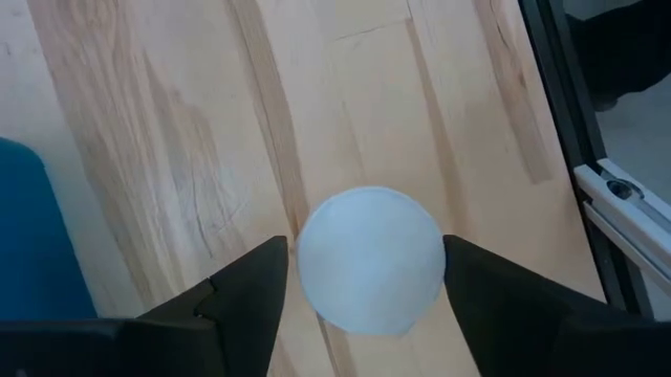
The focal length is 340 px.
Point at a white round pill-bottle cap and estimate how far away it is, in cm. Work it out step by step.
Location: (369, 274)
Opposite edges: (371, 186), (371, 334)
Span in pixels = 334 - 186 = 148 px
True span ~ 4.6 cm
Depth = focal length * true span / span in pixels = 340 * 4.6 / 148 = 10.6 cm
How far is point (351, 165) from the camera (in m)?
0.174
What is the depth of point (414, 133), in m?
0.175
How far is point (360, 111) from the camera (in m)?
0.174
